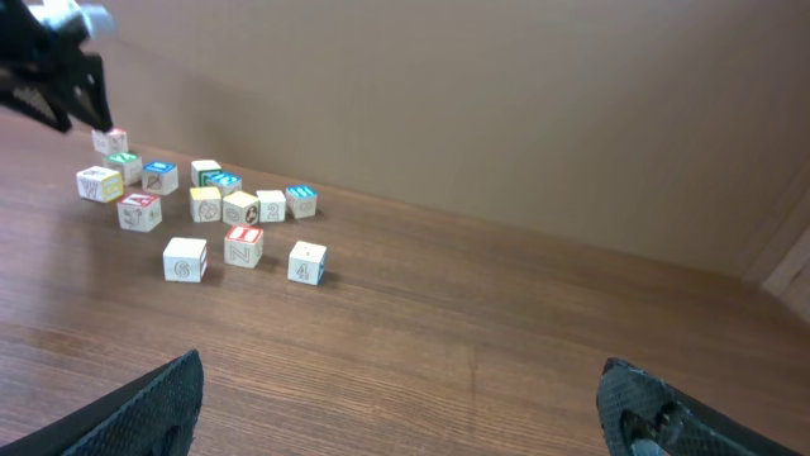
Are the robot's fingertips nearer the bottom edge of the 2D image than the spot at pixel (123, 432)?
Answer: No.
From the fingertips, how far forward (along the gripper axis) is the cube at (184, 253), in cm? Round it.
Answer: 25 centimetres.
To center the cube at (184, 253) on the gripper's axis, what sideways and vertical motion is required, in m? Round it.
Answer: 0.19 metres left, 0.10 metres down.
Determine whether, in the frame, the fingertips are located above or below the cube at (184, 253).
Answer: Below.
